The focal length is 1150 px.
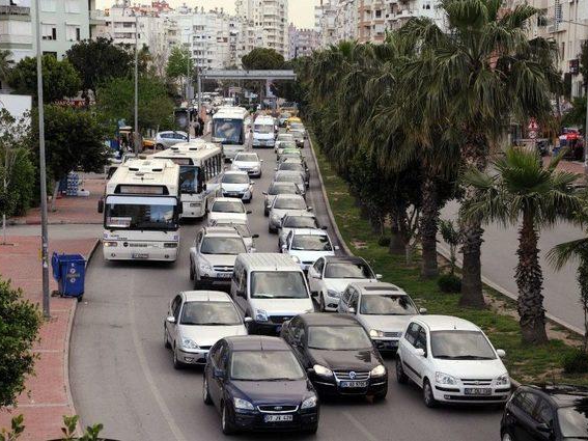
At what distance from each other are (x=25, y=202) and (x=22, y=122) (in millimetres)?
3716

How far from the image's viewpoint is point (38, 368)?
23300 millimetres

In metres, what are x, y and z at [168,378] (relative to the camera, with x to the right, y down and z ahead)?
(-2.54, 3.18, 23.28)

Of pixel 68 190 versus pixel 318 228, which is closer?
pixel 318 228

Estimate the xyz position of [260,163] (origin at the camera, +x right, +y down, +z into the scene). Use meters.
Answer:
(-2.04, -3.51, 70.99)

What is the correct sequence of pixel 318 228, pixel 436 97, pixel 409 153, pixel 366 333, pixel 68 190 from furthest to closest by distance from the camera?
pixel 68 190
pixel 318 228
pixel 409 153
pixel 436 97
pixel 366 333

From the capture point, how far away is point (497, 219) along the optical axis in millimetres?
24726

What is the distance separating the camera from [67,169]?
170 feet

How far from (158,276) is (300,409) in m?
18.4

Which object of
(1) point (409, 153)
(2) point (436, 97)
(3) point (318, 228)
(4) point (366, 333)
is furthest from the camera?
(3) point (318, 228)

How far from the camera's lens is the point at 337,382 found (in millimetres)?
20711

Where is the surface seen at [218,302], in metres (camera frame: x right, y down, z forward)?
(-1.62, 1.75, 24.67)

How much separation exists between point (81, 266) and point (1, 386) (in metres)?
17.3

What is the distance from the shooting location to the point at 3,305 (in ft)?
46.8

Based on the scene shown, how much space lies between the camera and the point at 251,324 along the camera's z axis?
1026 inches

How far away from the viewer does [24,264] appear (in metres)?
36.9

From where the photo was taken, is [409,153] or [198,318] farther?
[409,153]

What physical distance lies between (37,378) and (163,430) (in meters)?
4.24

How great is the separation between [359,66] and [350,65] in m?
4.39

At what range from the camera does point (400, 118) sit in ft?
106

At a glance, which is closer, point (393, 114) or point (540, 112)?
point (540, 112)

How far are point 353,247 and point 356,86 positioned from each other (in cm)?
847

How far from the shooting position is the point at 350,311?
85.2 ft
